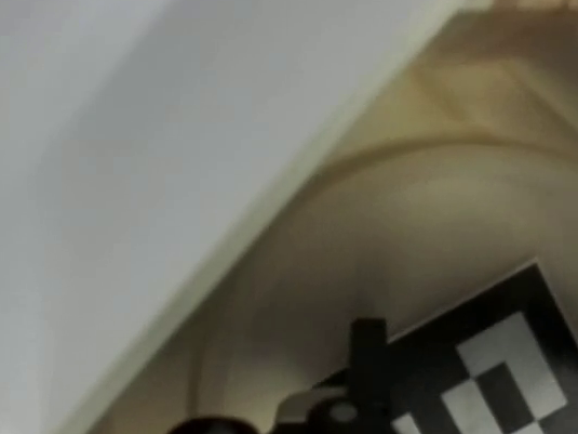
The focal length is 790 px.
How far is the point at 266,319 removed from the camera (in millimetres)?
169

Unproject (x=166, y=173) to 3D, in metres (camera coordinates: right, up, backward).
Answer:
(-0.024, 0.009, -0.164)

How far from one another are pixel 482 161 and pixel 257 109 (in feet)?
0.158

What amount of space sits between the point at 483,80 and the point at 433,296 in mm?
47

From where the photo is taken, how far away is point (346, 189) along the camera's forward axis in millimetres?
166

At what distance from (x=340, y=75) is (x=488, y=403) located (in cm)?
7.7

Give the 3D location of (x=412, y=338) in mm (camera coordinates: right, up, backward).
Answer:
(26, -26, -167)

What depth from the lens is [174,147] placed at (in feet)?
0.535

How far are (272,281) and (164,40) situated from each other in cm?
5.3

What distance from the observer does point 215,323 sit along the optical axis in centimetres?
17.0

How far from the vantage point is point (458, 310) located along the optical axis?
16.7 cm

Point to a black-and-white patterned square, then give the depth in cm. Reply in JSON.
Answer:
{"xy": [513, 398], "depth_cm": 16.8}

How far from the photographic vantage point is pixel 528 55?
0.162 metres

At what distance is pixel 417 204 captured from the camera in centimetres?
16.6

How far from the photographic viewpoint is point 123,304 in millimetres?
167
